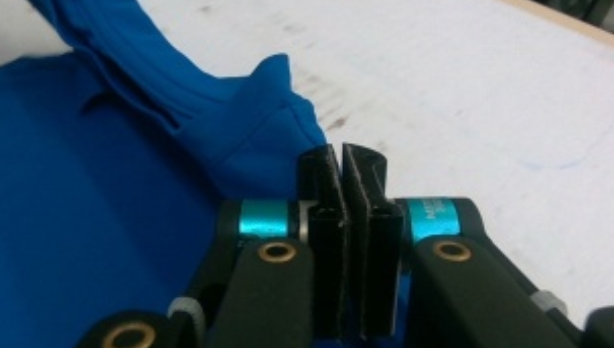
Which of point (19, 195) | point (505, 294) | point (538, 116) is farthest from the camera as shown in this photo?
point (538, 116)

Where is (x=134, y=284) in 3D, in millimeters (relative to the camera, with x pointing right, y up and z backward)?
(-76, -48, -189)

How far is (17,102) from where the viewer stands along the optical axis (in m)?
0.27

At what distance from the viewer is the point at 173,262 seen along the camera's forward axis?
199 millimetres

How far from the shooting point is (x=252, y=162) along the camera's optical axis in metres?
0.17

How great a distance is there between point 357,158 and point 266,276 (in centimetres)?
5.1

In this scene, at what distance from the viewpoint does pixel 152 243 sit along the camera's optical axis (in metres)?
0.20

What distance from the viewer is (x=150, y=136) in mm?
252

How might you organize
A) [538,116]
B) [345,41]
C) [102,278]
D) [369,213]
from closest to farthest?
[369,213] → [102,278] → [538,116] → [345,41]

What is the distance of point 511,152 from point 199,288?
24.9 cm

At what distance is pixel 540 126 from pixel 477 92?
48 mm

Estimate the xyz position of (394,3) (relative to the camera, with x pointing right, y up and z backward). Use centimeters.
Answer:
(8.0, 15.8, -41.4)

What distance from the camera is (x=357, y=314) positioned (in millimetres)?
92

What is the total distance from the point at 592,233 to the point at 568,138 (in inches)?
3.16

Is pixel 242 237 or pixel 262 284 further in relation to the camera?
pixel 242 237

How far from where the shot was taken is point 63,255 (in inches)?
7.69

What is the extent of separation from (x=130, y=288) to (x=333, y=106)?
17.0cm

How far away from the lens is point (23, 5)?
0.36 m

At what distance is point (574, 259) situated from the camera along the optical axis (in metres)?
0.22

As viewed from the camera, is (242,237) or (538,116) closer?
(242,237)

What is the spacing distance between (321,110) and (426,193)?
0.09 metres

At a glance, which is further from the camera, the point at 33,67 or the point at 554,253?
the point at 33,67

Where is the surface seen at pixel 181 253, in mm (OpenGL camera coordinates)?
(-58, -37, -202)
